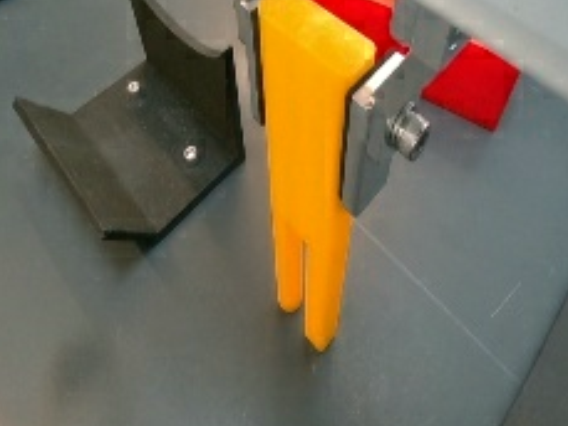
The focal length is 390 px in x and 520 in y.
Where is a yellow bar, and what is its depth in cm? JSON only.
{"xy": [311, 60], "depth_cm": 11.6}
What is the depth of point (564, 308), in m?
0.229
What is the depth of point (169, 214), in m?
0.260
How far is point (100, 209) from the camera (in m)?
0.231
